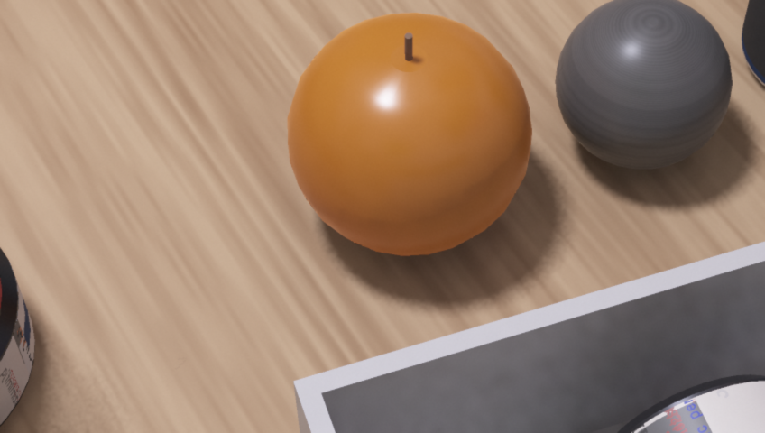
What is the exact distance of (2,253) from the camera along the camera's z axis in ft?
1.64

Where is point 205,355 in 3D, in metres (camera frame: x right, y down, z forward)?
(-0.057, 0.045, 0.512)

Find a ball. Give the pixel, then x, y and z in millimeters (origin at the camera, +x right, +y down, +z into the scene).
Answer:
(643, 82), at (84, -43, 509)

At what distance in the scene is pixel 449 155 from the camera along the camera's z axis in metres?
0.48

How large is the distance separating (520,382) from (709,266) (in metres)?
0.06

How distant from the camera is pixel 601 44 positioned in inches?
20.36

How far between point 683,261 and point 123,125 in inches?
8.05

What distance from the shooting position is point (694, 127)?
51.8cm

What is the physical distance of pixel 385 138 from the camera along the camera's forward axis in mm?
480

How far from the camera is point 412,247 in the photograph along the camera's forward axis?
50.4 cm

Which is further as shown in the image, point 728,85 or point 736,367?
point 728,85

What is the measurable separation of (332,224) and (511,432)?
0.09 m

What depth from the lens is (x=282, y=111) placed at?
1.880 ft

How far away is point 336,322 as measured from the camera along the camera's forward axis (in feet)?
1.70

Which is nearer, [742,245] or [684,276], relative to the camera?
[684,276]

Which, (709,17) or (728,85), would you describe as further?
(709,17)

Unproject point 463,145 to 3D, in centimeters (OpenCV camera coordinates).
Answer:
(2.5, -2.2, 48.2)

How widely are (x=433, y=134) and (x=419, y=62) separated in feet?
0.08
